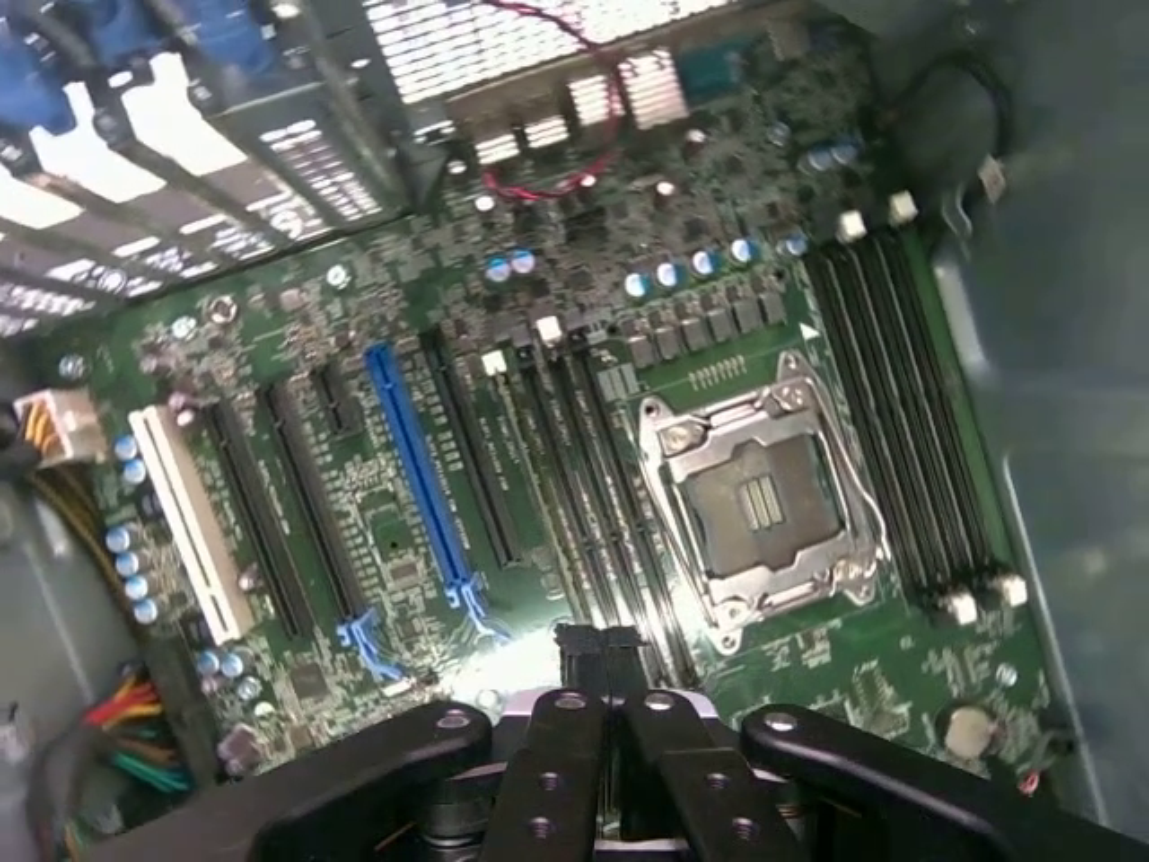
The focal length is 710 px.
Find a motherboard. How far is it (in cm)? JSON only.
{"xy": [659, 403], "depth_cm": 26.2}
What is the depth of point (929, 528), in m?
0.27
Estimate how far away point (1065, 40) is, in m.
0.18
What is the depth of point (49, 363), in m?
0.25
